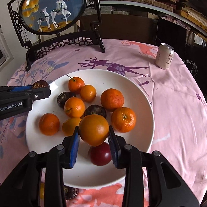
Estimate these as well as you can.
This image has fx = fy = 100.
Where along the depth axis is point 72,30, counting from the camera (cm)?
=> 86.8
how far away is the smooth orange citrus fruit @ 94,130 from the camera in this shot
Answer in cm.
=> 10.1
Any idea how far the smooth orange citrus fruit @ 94,130 is from point 37,29 (cm)?
=> 47.8
depth of point 161,145
Answer in cm.
=> 15.7
How far would I have to move to get from point 161,145 to point 126,60 in a straight line (cm)?
=> 28.8
